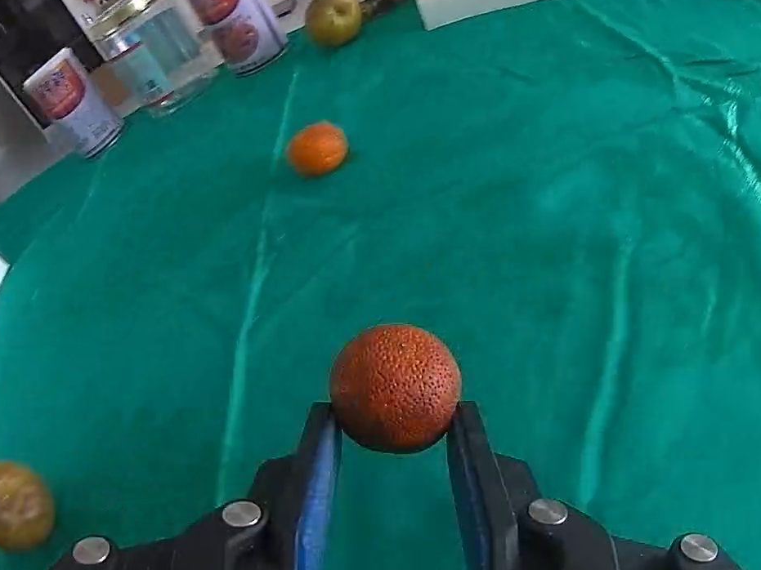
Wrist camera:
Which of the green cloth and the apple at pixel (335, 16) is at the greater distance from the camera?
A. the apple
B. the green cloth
A

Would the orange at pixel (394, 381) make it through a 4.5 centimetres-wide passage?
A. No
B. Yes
B

